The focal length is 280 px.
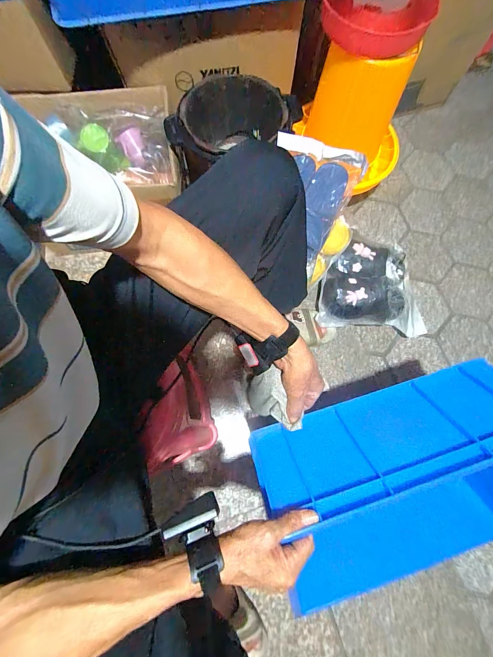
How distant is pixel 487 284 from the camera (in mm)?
864

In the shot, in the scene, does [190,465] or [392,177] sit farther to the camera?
[392,177]

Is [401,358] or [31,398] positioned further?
[401,358]

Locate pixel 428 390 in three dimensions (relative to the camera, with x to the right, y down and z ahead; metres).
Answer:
(0.307, 0.105, 0.468)

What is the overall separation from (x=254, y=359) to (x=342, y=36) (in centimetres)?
67.6

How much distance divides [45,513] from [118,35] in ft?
2.98

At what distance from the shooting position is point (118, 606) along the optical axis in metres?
0.27

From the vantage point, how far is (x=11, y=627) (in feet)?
0.81

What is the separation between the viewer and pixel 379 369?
30.93 inches

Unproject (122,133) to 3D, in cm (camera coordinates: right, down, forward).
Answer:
(-33.2, -52.3, 77.9)

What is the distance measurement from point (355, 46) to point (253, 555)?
2.943 feet

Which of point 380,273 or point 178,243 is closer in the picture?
point 178,243

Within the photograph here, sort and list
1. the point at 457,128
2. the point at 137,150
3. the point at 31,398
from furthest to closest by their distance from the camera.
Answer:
the point at 457,128, the point at 137,150, the point at 31,398

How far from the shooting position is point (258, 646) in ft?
1.93

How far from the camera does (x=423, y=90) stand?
103.5cm

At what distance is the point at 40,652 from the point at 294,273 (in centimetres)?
57.0

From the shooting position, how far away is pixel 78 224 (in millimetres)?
225

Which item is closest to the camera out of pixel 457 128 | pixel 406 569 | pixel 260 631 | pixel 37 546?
pixel 37 546

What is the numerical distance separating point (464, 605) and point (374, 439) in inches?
21.75

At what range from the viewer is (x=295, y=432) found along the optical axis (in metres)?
0.46

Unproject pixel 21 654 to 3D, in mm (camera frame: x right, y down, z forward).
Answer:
(-185, 270, 237)

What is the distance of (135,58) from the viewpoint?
2.314ft

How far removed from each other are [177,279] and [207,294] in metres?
0.04
